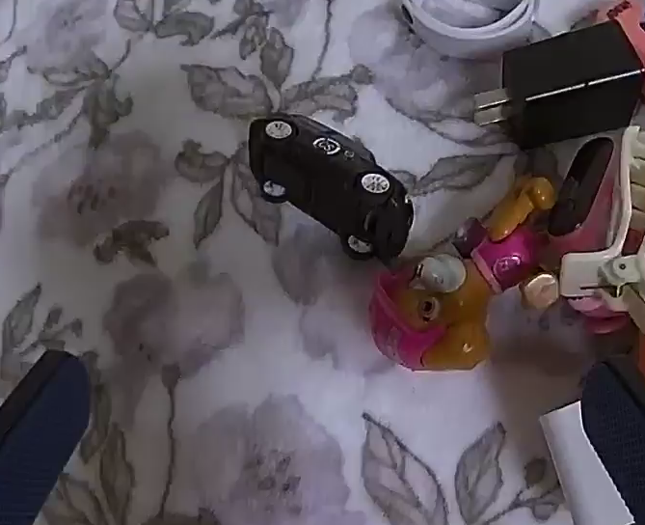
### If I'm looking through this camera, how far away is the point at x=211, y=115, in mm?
About 259 millimeters

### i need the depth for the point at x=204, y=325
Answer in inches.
About 8.9 inches

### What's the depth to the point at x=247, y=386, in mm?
About 215 millimeters

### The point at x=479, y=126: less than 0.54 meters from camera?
Yes

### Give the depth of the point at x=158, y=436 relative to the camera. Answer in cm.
About 21.3 centimeters

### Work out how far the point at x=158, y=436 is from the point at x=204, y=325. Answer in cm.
About 4.7 centimeters

